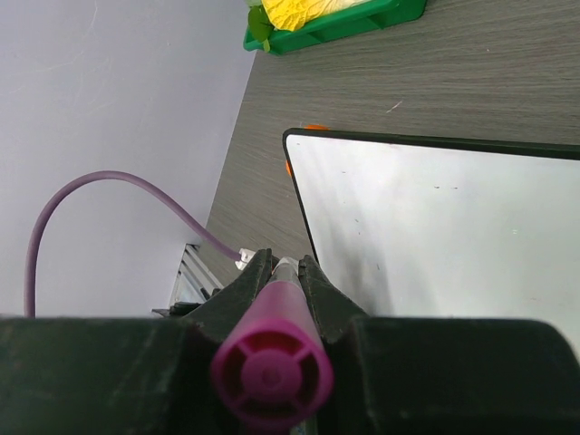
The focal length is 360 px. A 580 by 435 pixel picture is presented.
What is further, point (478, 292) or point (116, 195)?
point (116, 195)

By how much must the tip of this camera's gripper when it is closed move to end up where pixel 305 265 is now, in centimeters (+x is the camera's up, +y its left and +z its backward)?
(0.1, -0.8, 2.6)

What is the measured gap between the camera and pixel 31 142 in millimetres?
649

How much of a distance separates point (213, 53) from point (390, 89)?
483 mm

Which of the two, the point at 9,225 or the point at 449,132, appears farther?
the point at 9,225

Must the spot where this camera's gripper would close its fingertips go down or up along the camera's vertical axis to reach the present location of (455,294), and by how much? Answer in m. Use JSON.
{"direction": "down", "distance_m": 0.038}

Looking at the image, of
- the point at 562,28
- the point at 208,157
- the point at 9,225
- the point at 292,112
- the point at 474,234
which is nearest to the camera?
the point at 474,234

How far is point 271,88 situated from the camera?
678 mm

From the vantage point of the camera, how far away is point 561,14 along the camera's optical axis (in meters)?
0.304

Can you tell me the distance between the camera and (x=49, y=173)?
680mm

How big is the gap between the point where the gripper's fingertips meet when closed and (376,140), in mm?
136

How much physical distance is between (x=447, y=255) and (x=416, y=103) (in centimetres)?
22.8

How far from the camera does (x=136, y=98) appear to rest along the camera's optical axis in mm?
720

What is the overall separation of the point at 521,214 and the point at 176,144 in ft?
2.401

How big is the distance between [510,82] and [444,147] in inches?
7.38

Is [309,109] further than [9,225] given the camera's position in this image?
No

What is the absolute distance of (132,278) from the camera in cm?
83.6

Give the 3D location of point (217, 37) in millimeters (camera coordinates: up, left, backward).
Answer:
(390, 159, -765)

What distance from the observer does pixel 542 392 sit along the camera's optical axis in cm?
3.0

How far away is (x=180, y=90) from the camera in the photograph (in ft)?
2.495

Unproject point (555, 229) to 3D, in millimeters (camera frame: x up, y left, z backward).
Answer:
(-6, -133, -177)

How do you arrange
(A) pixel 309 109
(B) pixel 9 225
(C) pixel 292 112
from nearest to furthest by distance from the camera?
1. (A) pixel 309 109
2. (C) pixel 292 112
3. (B) pixel 9 225

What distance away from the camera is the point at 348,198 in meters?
0.312

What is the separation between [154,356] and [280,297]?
4.4cm

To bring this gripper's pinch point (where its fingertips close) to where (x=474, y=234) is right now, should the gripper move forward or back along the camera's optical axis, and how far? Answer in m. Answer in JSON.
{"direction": "forward", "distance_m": 0.070}

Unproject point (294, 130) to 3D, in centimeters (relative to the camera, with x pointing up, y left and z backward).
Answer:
(8.2, -0.3, -33.3)

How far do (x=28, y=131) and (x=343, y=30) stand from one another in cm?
58.2
